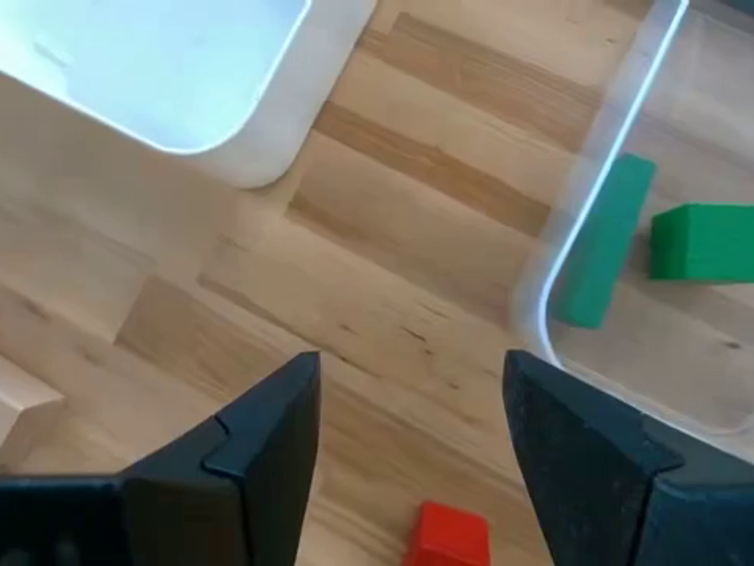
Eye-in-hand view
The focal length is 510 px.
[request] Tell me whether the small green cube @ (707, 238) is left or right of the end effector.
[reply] right
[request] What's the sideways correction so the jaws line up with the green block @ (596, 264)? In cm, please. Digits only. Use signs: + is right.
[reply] 8
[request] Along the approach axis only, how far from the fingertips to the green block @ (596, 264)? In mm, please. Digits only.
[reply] 104
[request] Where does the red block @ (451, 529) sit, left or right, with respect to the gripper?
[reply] right
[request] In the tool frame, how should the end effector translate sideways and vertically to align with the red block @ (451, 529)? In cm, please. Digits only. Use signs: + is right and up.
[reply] 2, -12
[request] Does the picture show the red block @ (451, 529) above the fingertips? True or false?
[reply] False
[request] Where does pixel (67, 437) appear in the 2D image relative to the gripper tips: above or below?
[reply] Below
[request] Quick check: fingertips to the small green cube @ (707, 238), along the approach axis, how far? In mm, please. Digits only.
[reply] 97
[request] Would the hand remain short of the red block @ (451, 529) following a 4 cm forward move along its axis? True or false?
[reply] True
